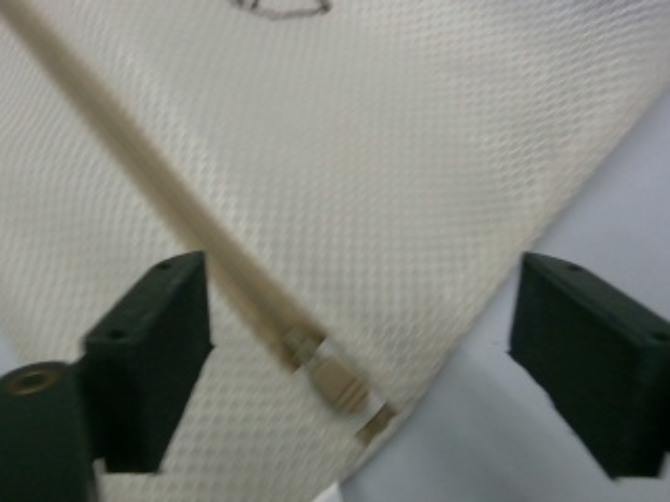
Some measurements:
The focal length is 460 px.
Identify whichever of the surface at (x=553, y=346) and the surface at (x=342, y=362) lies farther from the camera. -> The surface at (x=342, y=362)
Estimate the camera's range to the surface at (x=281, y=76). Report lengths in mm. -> 171mm
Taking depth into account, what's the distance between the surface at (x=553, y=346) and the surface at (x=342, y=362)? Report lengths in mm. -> 63mm
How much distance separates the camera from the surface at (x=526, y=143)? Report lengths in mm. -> 159mm
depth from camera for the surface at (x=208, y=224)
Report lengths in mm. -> 148mm
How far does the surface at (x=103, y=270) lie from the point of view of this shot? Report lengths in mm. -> 143mm
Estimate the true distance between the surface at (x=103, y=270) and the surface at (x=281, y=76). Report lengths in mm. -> 94mm
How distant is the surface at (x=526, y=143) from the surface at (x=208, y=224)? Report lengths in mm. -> 112mm
